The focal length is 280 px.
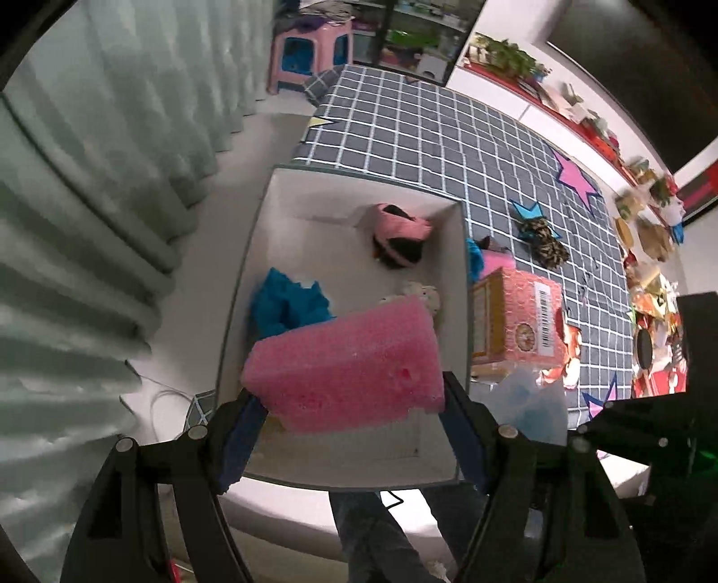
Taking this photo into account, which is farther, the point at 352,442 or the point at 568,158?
the point at 568,158

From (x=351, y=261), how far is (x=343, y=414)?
9.82 inches

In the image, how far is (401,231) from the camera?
0.967ft

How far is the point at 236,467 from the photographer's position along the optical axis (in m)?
0.070

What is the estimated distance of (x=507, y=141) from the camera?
0.477 meters

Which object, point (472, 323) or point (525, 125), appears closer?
point (472, 323)

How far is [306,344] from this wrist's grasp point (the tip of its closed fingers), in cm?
4.2

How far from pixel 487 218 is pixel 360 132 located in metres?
0.257

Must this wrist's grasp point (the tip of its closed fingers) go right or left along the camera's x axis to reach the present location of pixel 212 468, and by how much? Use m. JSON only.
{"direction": "left", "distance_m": 0.039}

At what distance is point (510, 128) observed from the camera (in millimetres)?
487

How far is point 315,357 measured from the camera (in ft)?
0.303

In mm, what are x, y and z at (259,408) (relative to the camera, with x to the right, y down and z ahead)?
(-36, 40, 96)

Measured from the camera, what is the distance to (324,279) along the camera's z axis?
0.318 meters

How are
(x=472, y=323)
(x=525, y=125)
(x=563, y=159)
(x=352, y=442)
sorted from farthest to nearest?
(x=525, y=125), (x=563, y=159), (x=352, y=442), (x=472, y=323)

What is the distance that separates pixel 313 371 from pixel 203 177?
1156mm

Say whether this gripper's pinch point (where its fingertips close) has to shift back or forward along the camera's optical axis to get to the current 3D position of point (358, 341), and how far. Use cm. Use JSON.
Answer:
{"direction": "back", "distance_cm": 3.7}

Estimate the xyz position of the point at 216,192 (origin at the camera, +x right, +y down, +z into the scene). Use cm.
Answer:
(-54.0, -44.6, 92.8)

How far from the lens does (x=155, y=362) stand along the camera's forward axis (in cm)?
75.2

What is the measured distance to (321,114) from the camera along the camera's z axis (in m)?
0.404

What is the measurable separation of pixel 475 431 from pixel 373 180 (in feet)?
0.833

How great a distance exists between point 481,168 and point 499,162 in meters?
0.073

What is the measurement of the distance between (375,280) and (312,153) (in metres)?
0.228

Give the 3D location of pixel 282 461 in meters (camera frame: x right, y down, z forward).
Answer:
(-0.065, 0.146, 0.221)

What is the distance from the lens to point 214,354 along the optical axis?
0.790 m

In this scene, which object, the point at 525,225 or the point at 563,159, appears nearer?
the point at 525,225

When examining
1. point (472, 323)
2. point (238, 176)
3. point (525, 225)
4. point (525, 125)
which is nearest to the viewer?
point (472, 323)

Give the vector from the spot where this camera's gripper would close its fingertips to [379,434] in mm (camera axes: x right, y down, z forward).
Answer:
(30, 109, 150)
